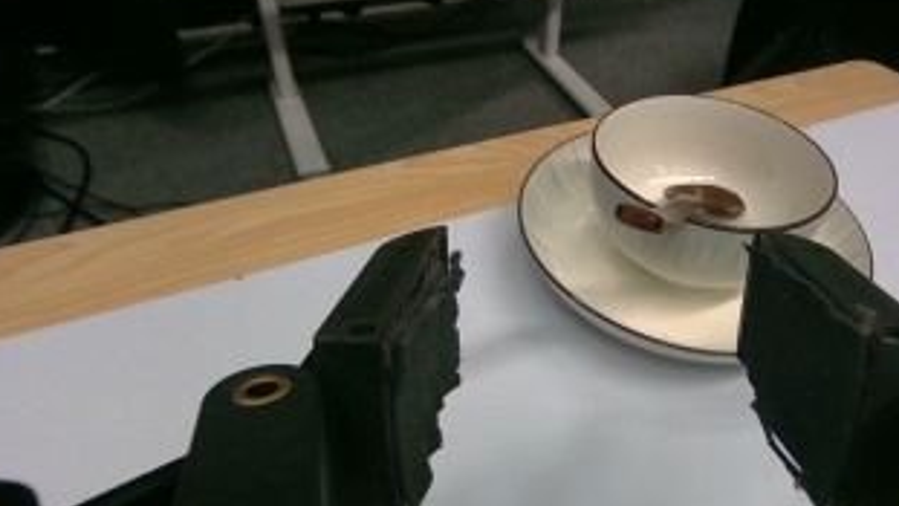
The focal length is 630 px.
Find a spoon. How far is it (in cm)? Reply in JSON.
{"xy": [648, 218], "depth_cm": 26.1}
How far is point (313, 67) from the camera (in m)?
1.813
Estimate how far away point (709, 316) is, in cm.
30.3
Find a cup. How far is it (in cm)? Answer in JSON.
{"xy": [692, 151], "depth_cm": 33.7}
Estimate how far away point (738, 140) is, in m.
0.332
